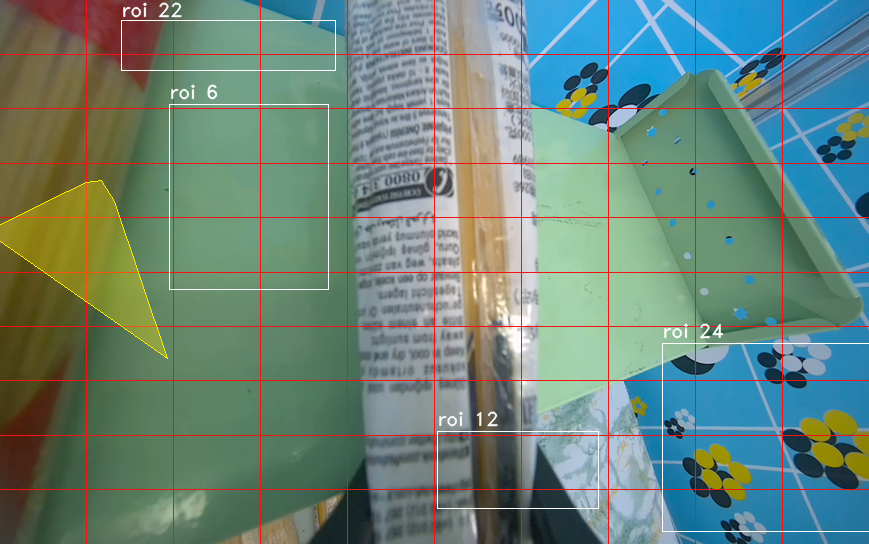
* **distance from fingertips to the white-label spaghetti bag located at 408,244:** 6.0 centimeters
